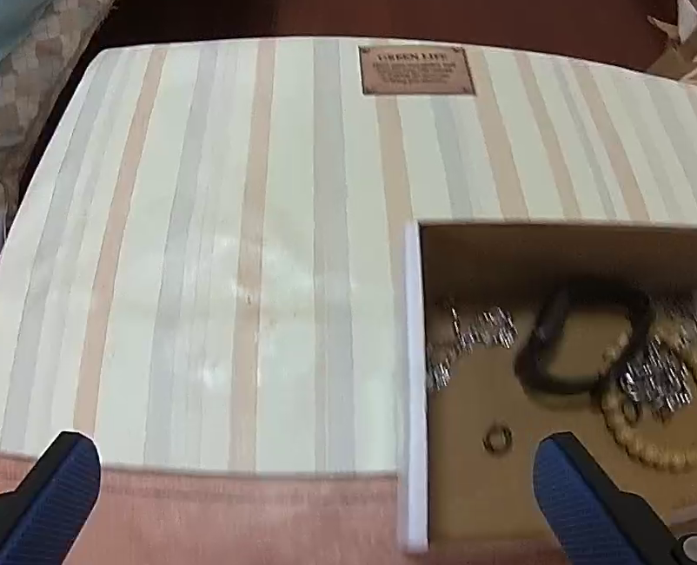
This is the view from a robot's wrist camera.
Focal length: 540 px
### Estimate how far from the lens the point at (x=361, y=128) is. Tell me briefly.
I'd estimate 31.7 cm.

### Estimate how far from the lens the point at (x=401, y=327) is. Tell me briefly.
I'd estimate 26.0 cm.

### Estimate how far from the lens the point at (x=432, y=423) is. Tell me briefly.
I'd estimate 23.6 cm.

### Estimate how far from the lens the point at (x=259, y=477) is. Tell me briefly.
I'd estimate 22.8 cm.

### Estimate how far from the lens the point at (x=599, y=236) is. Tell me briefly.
I'd estimate 20.8 cm.

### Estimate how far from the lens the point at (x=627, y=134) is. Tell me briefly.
I'd estimate 31.6 cm.

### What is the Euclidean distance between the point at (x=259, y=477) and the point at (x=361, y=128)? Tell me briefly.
~20.9 cm

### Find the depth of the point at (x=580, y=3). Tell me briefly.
110.0 cm from the camera.

